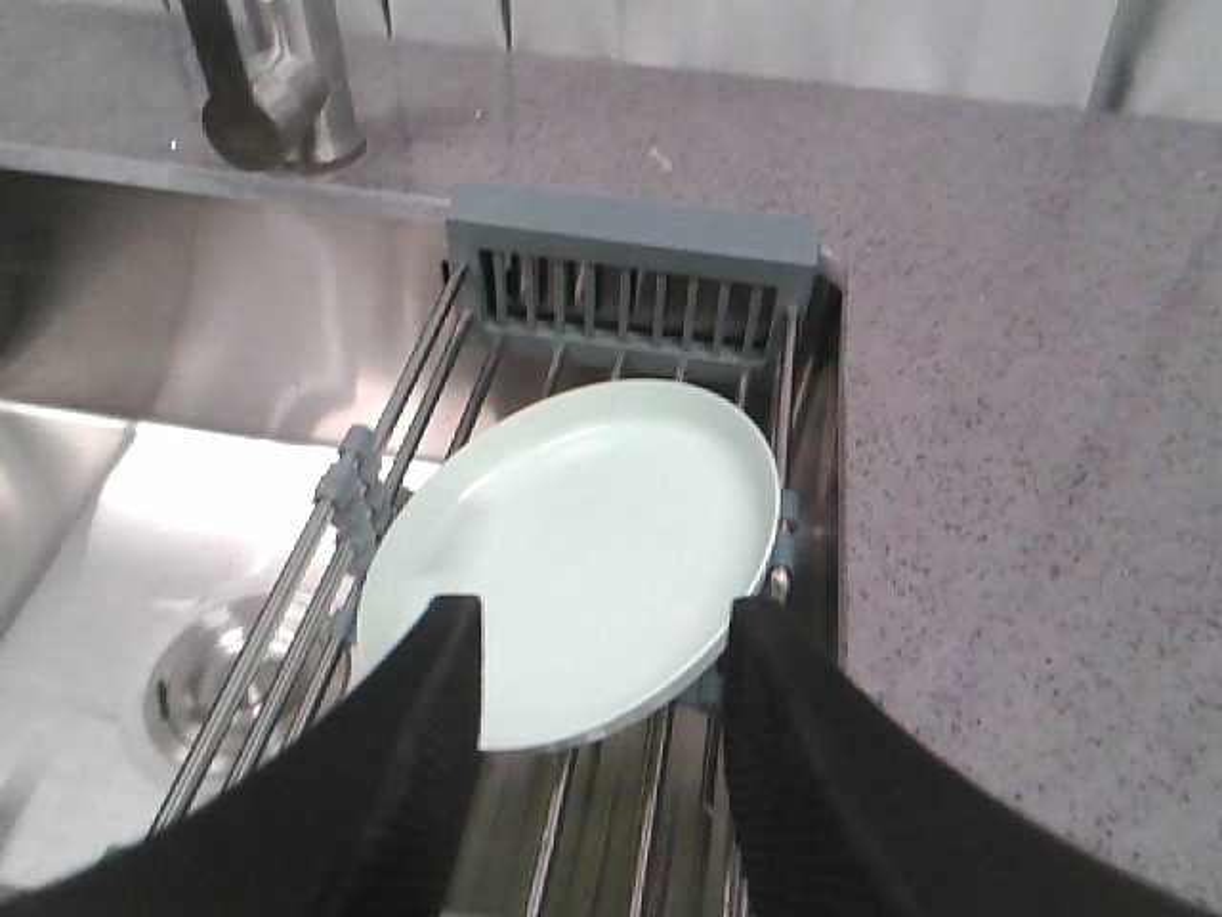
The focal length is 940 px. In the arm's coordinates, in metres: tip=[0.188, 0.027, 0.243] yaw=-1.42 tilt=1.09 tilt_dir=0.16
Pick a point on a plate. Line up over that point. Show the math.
Plate: pixel (583, 545)
Spot straight below the gripper: below the image
Offset right in the image ≈ -0.010 m
Offset up in the image ≈ 0.155 m
Image right, in the arm's axes = (cos(yaw), sin(yaw)) = (cos(-1.42), sin(-1.42)) = (0.150, -0.989)
Image up, in the arm's axes = (-sin(yaw), cos(yaw)) = (0.989, 0.150)
Move = offset right · image right + offset up · image up = -0.010 · (0.150, -0.989) + 0.155 · (0.989, 0.150) = (0.152, 0.033) m
New position = tip + move = (0.188, 0.027) + (0.152, 0.033) = (0.340, 0.060) m
Distance to move = √(0.152² + 0.033²) = 0.156 m
Lined up already (within 0.02 m)? 0.156 ≥ 0.02, so no
